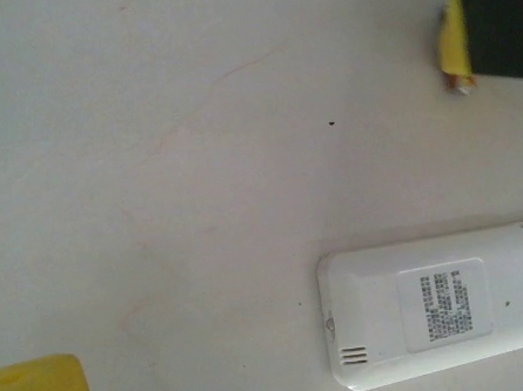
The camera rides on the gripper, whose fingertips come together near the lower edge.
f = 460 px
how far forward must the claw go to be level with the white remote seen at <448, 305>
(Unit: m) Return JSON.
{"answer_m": 0.081}

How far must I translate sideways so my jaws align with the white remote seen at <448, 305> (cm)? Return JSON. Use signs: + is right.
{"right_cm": 5.5}

